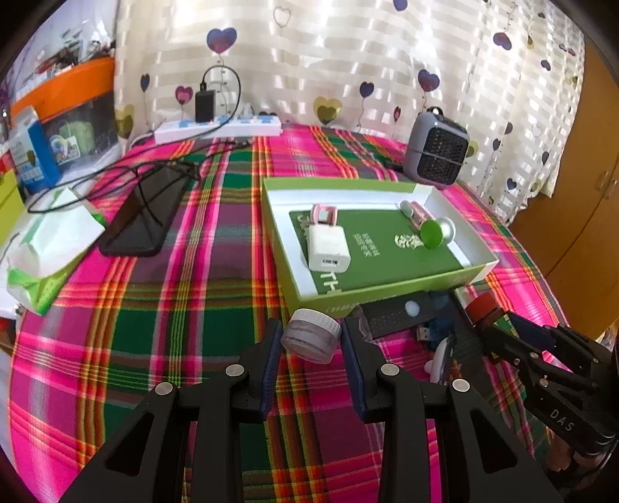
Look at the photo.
If I'm looking through this camera, how far away is the surface at x=447, y=266? About 237 millimetres.
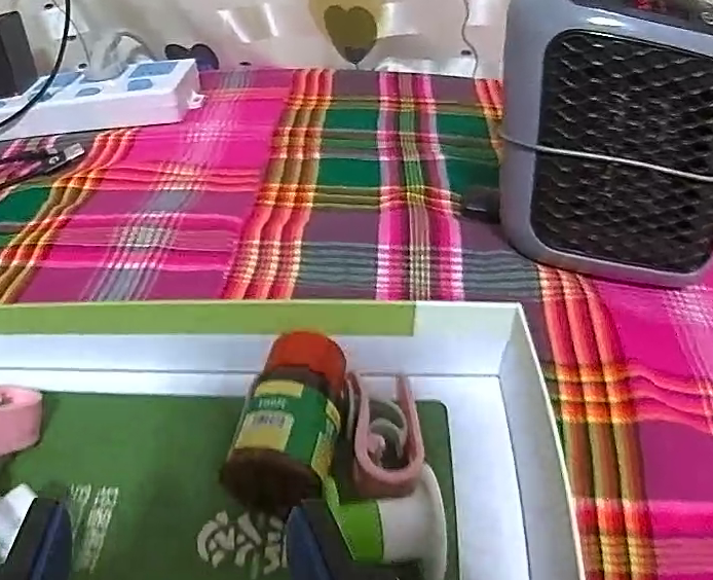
If I'm looking through this camera, how far away is the surface at x=332, y=481? About 177 millimetres.
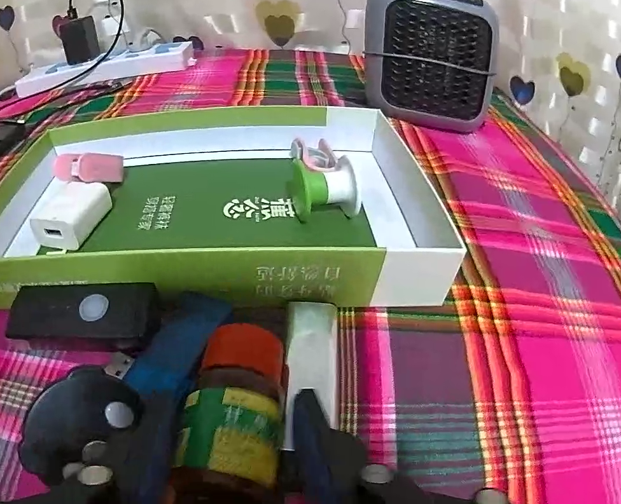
If I'm looking through this camera, how far away is the surface at x=145, y=501? About 62 millimetres.
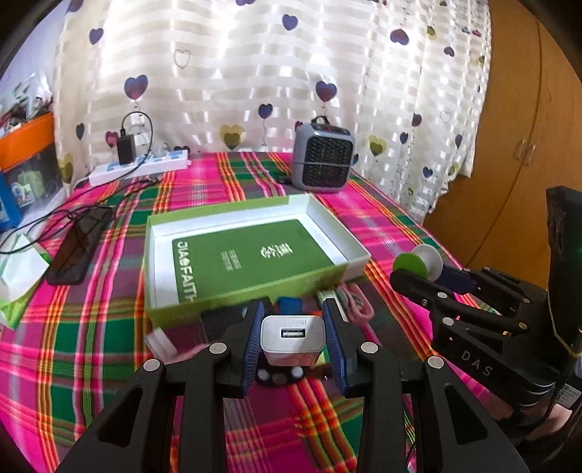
If I'm looking through this camera, how far away is the surface at x=451, y=87? About 511 millimetres.
